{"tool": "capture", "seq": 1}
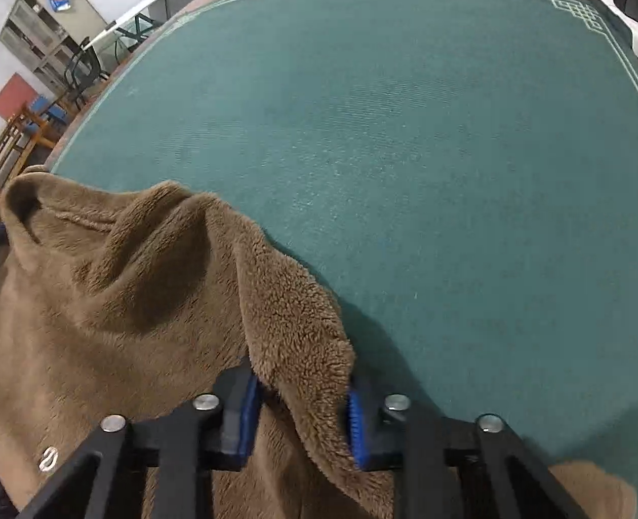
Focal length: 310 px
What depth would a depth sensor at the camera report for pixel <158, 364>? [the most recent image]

~13.1 cm.

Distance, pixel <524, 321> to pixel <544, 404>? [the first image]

~3.4 cm.

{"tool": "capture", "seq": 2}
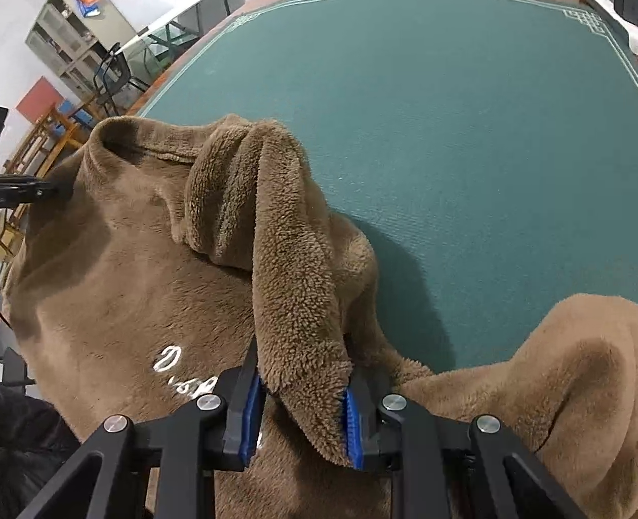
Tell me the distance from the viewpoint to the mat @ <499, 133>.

~17.2 cm.

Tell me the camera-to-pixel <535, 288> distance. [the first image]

~10.2 cm.

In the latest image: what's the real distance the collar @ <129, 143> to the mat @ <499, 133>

~27.7 cm.

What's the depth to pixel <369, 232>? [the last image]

~17.2 cm.

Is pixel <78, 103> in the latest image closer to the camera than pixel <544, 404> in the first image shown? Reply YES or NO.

NO.

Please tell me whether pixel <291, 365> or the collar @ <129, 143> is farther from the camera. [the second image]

The collar @ <129, 143>.

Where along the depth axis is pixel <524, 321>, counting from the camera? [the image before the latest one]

~9.9 cm.

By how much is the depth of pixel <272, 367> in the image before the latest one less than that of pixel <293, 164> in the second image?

2.7 cm.

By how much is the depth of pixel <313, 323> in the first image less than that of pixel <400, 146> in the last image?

9.5 cm.

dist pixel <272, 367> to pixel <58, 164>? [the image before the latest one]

~43.5 cm.

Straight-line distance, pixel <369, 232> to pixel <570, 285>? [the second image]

~11.6 cm.

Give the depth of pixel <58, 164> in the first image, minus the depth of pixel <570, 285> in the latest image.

18.5 cm.

